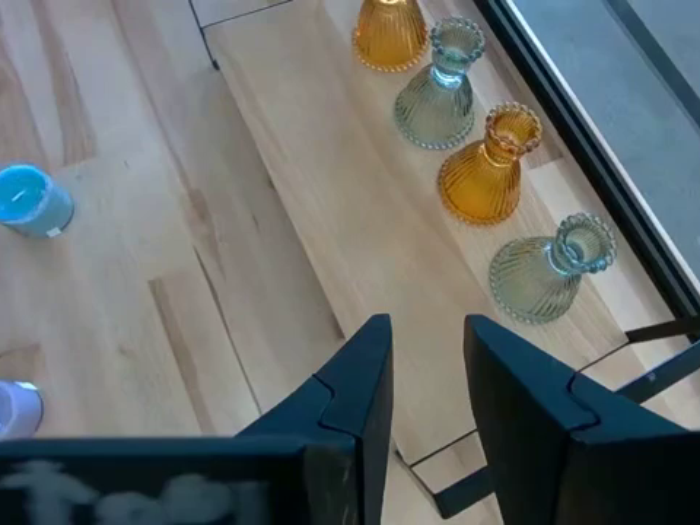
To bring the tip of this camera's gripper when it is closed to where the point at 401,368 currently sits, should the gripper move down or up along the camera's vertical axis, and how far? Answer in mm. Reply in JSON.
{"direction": "down", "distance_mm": 60}

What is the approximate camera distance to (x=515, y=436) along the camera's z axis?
7.5 centimetres

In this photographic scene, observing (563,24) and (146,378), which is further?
(563,24)

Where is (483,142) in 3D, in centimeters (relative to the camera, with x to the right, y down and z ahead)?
(9.9, -8.9, 34.4)

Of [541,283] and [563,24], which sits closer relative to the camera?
[541,283]

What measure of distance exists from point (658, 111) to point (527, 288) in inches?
61.79

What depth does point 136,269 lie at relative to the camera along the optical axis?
0.416 metres

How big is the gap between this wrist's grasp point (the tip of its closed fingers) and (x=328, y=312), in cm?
30.4

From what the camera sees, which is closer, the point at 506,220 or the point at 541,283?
the point at 541,283

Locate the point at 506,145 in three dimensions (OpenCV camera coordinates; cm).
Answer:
(10.6, -7.9, 31.1)

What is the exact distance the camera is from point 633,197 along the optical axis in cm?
43.0

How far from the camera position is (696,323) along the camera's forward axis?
282mm

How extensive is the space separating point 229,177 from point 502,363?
400 mm

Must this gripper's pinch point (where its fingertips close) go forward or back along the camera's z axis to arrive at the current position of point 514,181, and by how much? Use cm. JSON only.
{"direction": "forward", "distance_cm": 24.6}

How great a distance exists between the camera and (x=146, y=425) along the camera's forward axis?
0.379 m

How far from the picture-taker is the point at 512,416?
76 mm

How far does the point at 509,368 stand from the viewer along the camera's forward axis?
0.077 metres

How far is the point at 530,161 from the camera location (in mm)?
455

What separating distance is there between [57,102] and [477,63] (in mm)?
408

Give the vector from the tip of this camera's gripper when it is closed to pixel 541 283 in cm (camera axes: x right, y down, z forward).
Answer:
(12.1, -0.3, 23.0)

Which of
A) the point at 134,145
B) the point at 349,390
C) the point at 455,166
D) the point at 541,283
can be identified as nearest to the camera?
the point at 349,390

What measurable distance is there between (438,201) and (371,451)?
1.125ft

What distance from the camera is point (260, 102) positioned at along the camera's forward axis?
41.8cm

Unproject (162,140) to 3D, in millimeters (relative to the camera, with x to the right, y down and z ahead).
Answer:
(-172, -113, 454)

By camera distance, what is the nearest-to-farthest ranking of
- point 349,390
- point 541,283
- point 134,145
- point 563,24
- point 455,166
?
1. point 349,390
2. point 541,283
3. point 455,166
4. point 134,145
5. point 563,24

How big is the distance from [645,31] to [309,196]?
1.827m

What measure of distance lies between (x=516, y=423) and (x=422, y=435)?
0.917 ft
